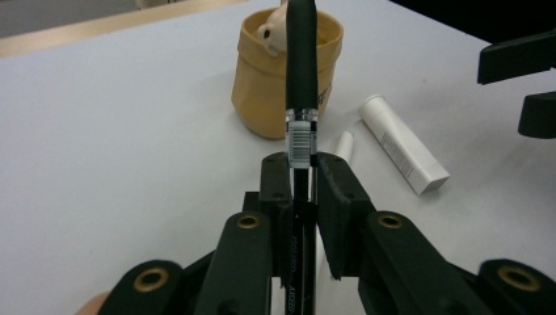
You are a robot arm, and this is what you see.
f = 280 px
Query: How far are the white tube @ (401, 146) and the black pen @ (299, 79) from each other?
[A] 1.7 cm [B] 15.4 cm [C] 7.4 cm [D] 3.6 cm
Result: B
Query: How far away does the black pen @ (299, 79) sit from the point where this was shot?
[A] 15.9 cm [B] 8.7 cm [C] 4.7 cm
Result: B
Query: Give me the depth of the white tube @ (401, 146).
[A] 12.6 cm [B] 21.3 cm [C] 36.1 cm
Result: B
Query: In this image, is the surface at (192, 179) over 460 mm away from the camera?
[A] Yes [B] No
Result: B
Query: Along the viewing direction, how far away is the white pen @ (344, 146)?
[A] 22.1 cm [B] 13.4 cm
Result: A
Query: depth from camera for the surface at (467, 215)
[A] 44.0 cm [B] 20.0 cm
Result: B
